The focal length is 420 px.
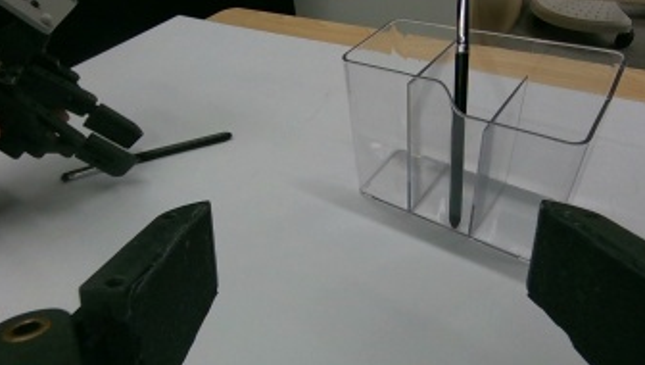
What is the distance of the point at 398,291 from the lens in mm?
230

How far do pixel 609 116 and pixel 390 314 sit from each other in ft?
0.79

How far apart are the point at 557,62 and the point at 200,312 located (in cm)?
21.5

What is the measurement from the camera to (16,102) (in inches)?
10.79

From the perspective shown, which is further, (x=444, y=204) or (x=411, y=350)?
(x=444, y=204)

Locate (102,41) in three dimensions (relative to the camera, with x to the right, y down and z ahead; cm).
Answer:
(-59.5, -38.2, 115.8)

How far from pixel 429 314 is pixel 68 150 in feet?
0.90

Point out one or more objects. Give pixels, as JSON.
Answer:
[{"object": "clear organizer", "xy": [494, 112]}]

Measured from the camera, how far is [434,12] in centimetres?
145.6

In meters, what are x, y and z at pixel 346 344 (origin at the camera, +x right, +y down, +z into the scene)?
(0.012, 0.083, 0.211)

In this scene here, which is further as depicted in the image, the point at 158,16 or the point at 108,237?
the point at 158,16

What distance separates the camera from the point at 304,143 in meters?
0.35

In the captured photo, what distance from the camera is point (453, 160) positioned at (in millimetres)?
219

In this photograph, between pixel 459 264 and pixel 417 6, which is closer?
pixel 459 264

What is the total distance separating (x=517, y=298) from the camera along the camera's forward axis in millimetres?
215

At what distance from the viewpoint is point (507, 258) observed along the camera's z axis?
0.773ft

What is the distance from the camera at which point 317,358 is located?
0.681 feet

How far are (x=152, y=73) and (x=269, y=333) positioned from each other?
38.4cm
